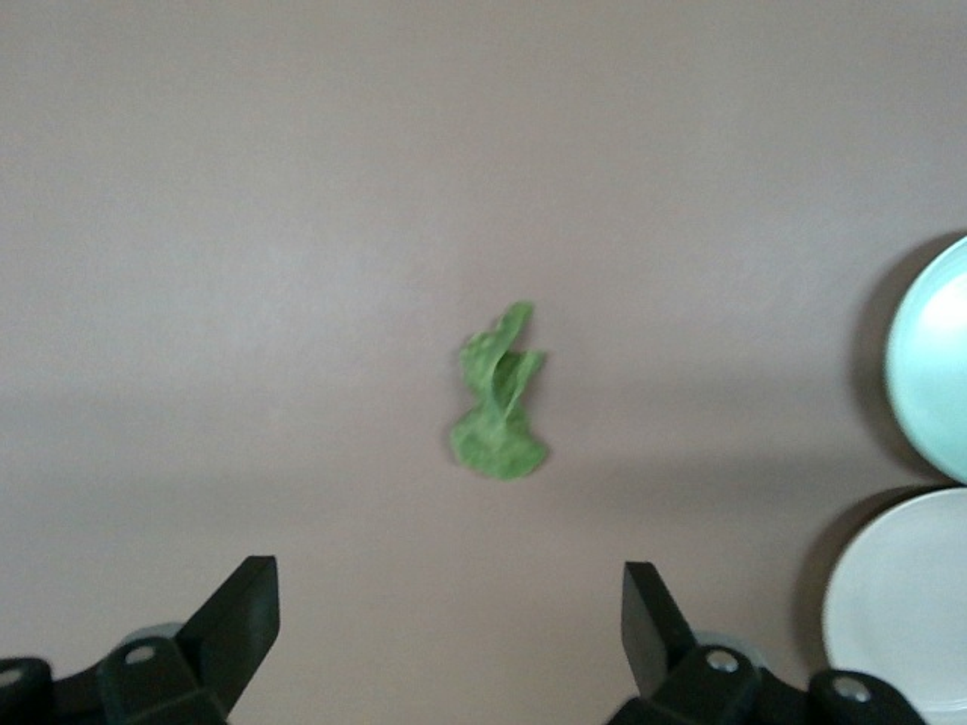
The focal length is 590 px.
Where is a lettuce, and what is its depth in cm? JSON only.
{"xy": [499, 399], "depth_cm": 42.3}
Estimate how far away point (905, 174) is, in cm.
43.5
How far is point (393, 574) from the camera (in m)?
0.465
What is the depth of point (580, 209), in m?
0.444
